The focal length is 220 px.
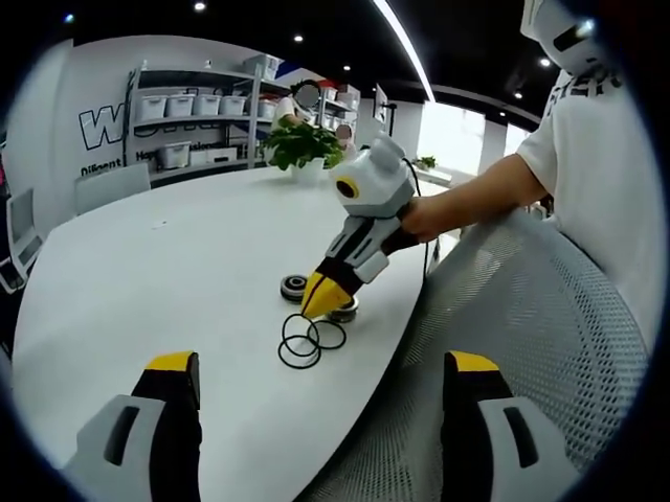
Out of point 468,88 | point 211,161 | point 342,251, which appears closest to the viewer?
point 342,251

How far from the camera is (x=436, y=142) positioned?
465.7 centimetres

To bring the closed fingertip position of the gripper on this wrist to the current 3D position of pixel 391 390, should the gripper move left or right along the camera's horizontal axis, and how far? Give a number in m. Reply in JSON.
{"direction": "right", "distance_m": 0.059}

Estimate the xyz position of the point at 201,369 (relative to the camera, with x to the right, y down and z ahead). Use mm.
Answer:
(-126, 113, 170)

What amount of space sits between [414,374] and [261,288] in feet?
0.74

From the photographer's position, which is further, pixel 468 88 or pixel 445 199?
pixel 468 88

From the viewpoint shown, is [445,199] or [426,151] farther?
[426,151]

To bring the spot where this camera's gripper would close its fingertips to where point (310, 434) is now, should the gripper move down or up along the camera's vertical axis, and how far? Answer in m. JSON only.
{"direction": "down", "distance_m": 0.086}

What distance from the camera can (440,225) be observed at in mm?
247

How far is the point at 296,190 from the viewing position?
2.715 feet

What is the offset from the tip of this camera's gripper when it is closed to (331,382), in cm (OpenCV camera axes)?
(-0.2, 6.1, 6.9)

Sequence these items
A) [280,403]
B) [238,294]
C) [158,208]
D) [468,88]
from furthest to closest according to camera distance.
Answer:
1. [468,88]
2. [158,208]
3. [238,294]
4. [280,403]

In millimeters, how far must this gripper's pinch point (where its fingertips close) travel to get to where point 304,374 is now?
96

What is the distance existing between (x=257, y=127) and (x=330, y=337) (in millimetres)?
3266

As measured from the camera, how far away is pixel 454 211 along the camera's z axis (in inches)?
9.68

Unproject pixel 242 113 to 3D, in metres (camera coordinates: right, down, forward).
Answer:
(-1.021, -1.649, 2.058)

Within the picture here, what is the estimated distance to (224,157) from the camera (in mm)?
2298

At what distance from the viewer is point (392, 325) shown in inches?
10.15

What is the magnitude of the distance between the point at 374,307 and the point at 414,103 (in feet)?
20.61

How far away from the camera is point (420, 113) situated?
15.006ft

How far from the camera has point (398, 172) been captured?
199 mm

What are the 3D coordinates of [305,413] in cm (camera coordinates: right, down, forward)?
(-2.1, 13.5, 15.2)

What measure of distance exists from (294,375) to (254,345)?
0.182 ft

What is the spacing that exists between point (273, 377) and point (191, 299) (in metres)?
0.16

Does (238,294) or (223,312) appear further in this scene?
(238,294)

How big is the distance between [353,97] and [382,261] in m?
4.94

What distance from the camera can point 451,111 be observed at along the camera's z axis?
415.4cm
